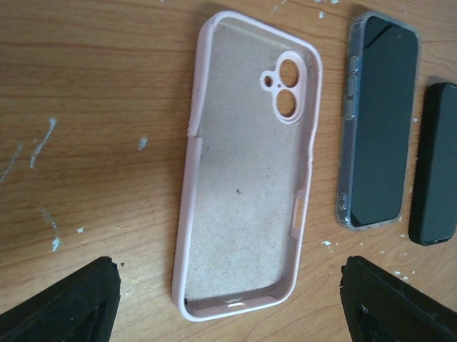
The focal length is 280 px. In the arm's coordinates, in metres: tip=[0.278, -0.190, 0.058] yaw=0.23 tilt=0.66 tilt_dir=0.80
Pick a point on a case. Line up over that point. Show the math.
Case: at (246, 184)
Going straight down, the gripper lands at: (175, 236)
Error right in the picture ≈ 0.043 m
Error up in the picture ≈ 0.022 m
Picture right, in the arm's axes = (cos(yaw), sin(yaw)) = (cos(0.23), sin(0.23)) = (0.974, 0.228)
Picture up, in the arm's axes = (-sin(yaw), cos(yaw)) = (-0.228, 0.974)
Move = error right * picture right + error up * picture up = 0.043 * (0.974, 0.228) + 0.022 * (-0.228, 0.974) = (0.037, 0.031) m
Goal = tip + move = (0.278, -0.190) + (0.037, 0.031) = (0.315, -0.159) m
Length of the move = sqrt(0.037^2 + 0.031^2) = 0.048 m
Already lined up (within 0.02 m)? 0.048 >= 0.02, so no
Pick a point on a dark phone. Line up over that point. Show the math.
Dark phone: at (433, 206)
Going straight down, the gripper lands at: (175, 236)
Error right in the picture ≈ 0.250 m
Error up in the picture ≈ -0.014 m (as if seen from straight overhead; perspective puts the point's pixel above the landing spot)
Picture right, in the arm's axes = (cos(yaw), sin(yaw)) = (cos(0.23), sin(0.23)) = (0.974, 0.228)
Picture up, in the arm's axes = (-sin(yaw), cos(yaw)) = (-0.228, 0.974)
Move = error right * picture right + error up * picture up = 0.250 * (0.974, 0.228) + (-0.014) * (-0.228, 0.974) = (0.247, 0.043) m
Goal = tip + move = (0.278, -0.190) + (0.247, 0.043) = (0.525, -0.147) m
Length of the move = sqrt(0.247^2 + 0.043^2) = 0.251 m
Already lined up (within 0.02 m)? 0.251 >= 0.02, so no
